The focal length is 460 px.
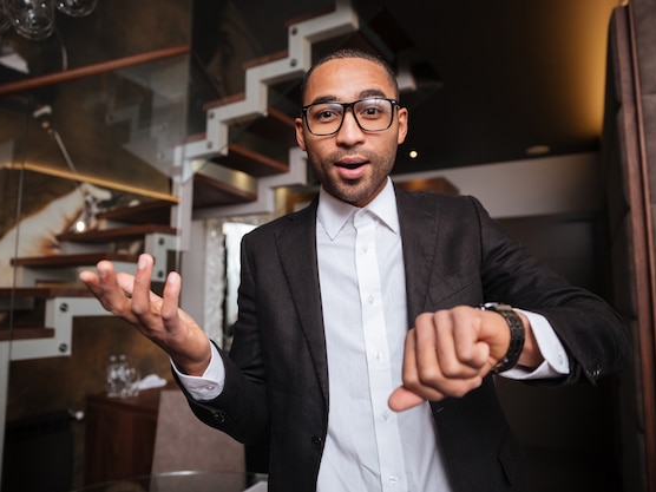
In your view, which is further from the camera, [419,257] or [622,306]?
[622,306]

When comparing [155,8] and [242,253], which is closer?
[242,253]

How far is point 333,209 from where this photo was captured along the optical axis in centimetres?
95

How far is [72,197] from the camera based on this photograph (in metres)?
2.65

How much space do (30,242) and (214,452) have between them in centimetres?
153

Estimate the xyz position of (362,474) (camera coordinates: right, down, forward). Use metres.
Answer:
(0.06, 0.41, 0.83)

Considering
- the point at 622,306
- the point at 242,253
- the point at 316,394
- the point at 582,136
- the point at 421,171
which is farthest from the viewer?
the point at 582,136

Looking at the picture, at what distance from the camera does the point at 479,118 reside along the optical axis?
2.20 m

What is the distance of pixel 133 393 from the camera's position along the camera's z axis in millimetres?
2795

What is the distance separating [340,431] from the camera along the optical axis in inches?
33.4

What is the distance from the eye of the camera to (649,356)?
1451mm

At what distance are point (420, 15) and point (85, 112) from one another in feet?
6.38

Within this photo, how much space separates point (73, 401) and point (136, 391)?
1.29ft

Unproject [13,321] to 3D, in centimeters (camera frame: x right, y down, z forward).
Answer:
(-145, 35, 207)

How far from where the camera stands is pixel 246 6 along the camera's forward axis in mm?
2935

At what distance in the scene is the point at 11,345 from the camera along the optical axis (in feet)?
6.66

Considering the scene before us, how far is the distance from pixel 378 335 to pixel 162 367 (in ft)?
9.79

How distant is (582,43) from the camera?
239 centimetres

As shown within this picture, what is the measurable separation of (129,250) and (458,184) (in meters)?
2.00

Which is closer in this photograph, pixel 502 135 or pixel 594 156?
pixel 502 135

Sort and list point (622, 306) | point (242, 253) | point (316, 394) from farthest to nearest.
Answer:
point (622, 306)
point (242, 253)
point (316, 394)

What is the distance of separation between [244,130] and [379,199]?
2.20 m

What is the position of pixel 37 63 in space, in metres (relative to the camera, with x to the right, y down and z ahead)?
(-1.63, -1.02, 2.51)
